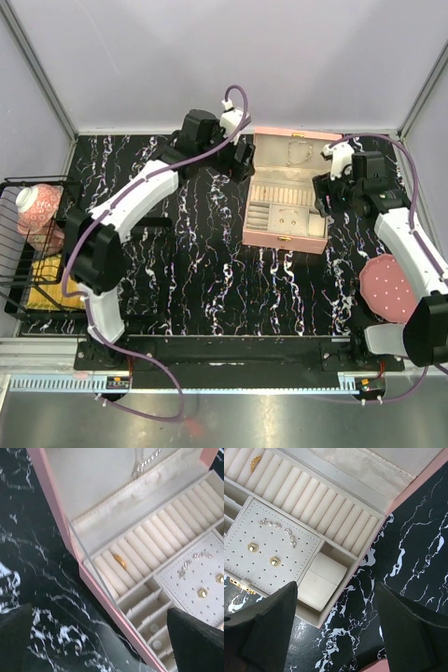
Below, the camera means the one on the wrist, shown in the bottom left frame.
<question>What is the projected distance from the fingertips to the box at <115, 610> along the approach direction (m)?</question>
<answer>Something like 0.077 meters.</answer>
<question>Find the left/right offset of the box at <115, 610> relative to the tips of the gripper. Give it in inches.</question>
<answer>My estimate is 0.6 inches right.</answer>
